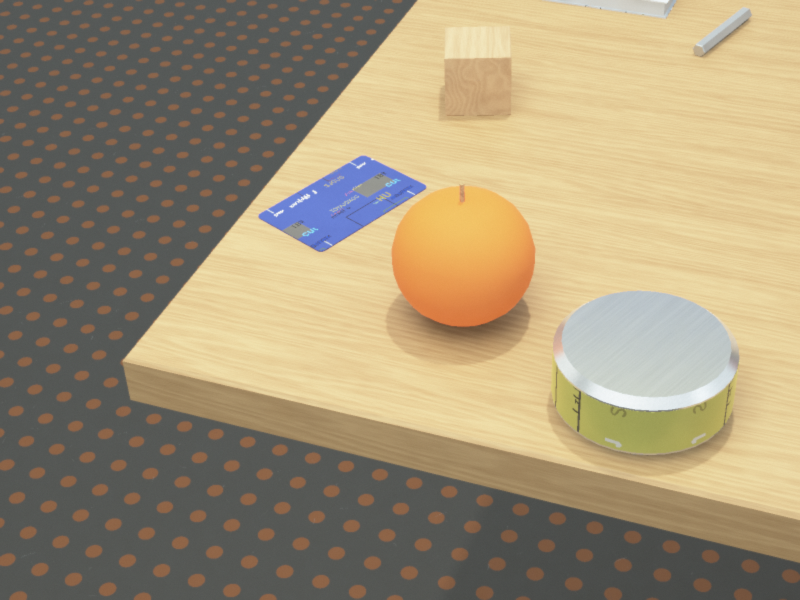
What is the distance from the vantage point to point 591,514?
1899 mm

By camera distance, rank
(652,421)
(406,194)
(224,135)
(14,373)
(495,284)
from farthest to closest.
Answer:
(224,135) > (14,373) > (406,194) > (495,284) > (652,421)

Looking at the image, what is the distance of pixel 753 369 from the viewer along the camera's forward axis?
689mm

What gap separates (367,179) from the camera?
2.740ft

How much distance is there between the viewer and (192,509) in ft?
6.355

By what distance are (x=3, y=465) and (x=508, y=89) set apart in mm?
1355

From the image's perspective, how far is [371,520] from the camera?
1.907 metres

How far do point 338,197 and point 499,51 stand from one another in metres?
0.141

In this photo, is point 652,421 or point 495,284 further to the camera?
point 495,284

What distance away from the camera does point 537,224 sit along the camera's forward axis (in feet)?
2.602

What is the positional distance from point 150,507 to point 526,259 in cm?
134.4

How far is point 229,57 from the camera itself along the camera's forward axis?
2.958 metres

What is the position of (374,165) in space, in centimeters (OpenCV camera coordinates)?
(-1.5, -8.0, 84.7)

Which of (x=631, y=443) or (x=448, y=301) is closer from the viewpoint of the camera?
(x=631, y=443)

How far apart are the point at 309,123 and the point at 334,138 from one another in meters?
1.879

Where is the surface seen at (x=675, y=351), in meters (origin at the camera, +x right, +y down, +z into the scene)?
(0.125, 0.023, 0.648)

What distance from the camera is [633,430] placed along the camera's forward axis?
24.89 inches
